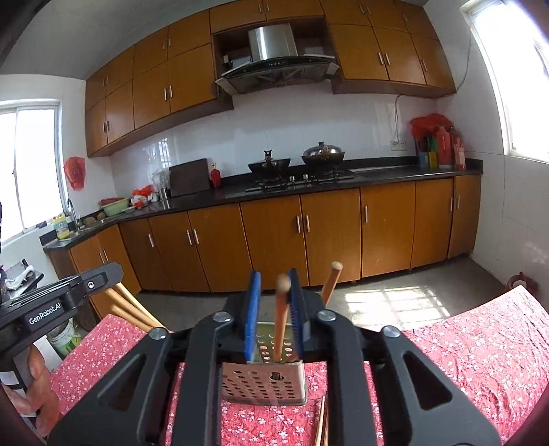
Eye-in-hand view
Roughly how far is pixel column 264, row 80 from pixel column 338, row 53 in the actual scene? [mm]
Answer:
609 millimeters
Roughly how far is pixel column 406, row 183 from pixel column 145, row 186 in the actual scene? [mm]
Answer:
2359 millimeters
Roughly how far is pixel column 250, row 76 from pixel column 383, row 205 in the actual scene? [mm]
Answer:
1266 millimeters
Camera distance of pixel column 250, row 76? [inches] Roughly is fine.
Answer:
49 inches
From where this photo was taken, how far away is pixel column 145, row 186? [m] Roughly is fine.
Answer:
1.94 meters
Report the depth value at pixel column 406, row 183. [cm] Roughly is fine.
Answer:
116 centimeters
